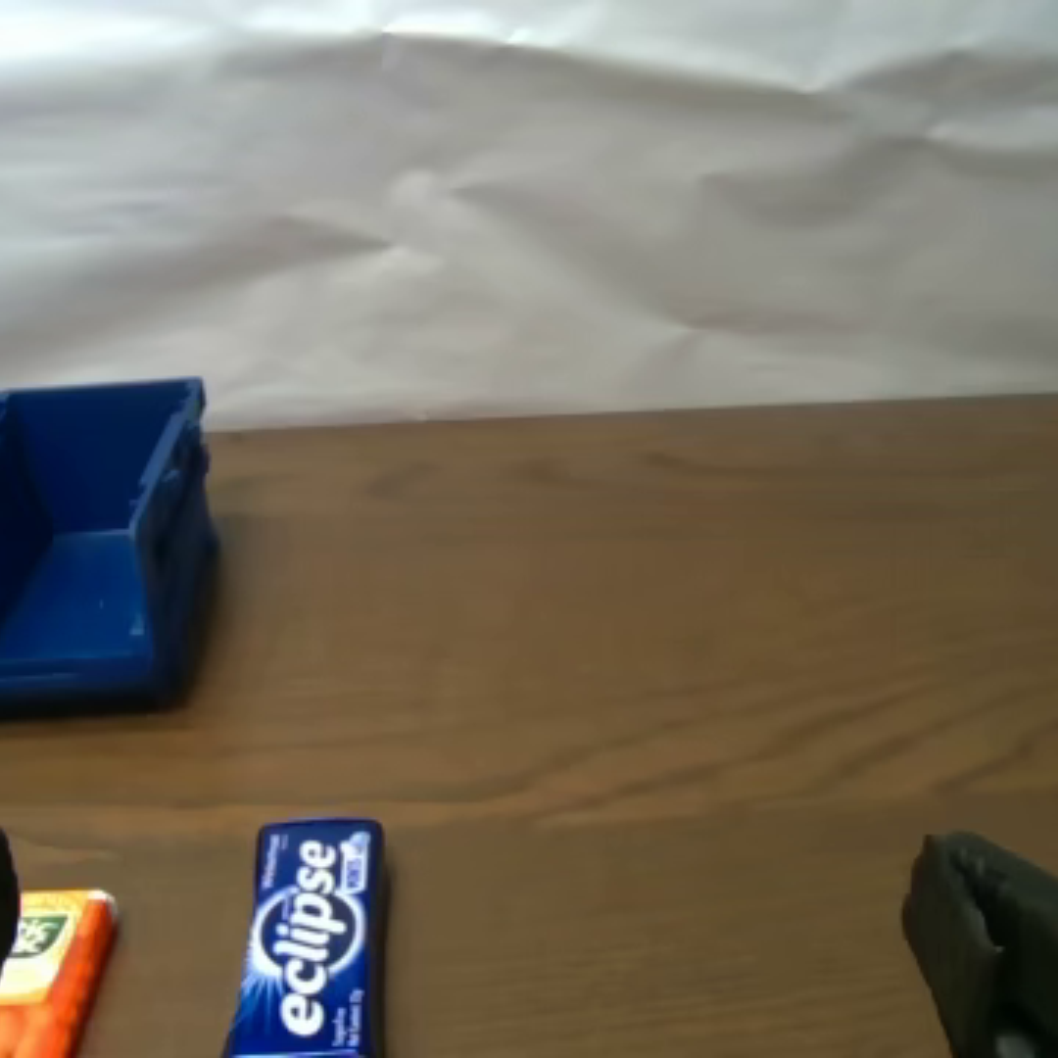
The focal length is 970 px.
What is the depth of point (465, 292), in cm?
58.6
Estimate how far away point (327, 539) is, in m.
0.499
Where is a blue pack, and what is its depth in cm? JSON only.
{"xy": [310, 1009], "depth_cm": 24.1}
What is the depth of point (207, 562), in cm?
45.8
